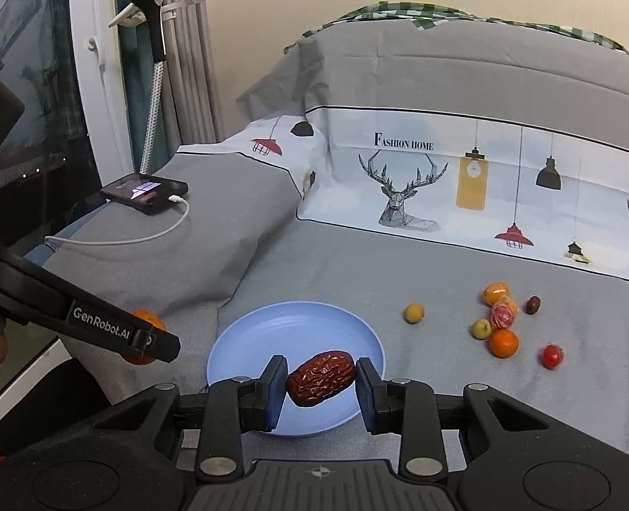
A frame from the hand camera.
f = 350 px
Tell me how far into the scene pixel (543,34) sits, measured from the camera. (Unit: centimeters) I'd say 50.5 cm.
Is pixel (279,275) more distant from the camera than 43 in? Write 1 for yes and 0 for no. 0
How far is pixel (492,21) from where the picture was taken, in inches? The camera is 22.3 in from pixel (492,21).
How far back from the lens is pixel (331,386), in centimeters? 12.7 cm.
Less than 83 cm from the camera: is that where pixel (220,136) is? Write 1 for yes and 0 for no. 0
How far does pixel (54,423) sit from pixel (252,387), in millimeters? About 334 mm apart.
